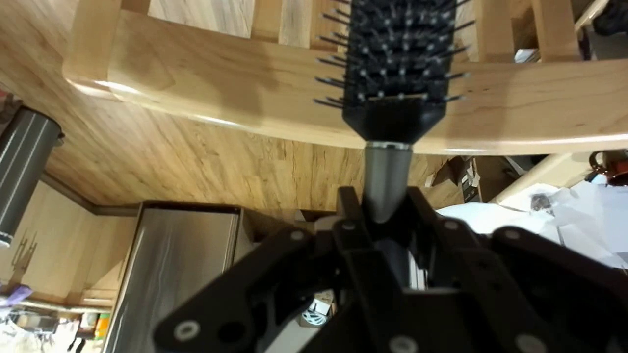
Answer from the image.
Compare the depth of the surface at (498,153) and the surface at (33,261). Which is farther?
surface at (33,261)
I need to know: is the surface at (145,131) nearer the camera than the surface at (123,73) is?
No.
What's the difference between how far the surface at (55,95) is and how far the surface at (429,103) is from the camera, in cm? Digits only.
158.8
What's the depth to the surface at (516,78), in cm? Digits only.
26.0
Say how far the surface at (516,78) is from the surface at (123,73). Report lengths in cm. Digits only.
26.8
